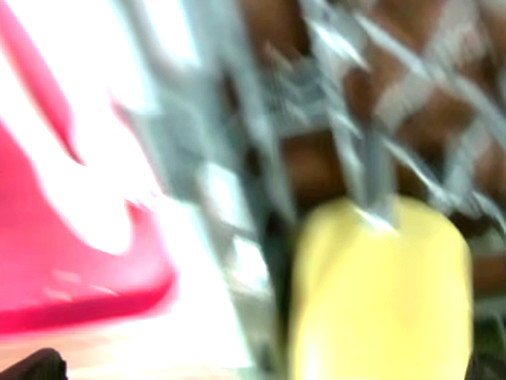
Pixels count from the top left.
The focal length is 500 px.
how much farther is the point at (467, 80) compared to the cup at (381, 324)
Approx. 3.3 cm
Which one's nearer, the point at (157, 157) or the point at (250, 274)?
The point at (157, 157)
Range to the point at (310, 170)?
Approx. 24.1 cm
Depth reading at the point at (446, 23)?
Approx. 19.9 cm
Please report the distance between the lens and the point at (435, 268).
Approx. 19.0 cm
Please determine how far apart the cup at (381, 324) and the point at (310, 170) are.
Approx. 9.0 cm
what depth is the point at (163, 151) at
Approx. 14.8 cm
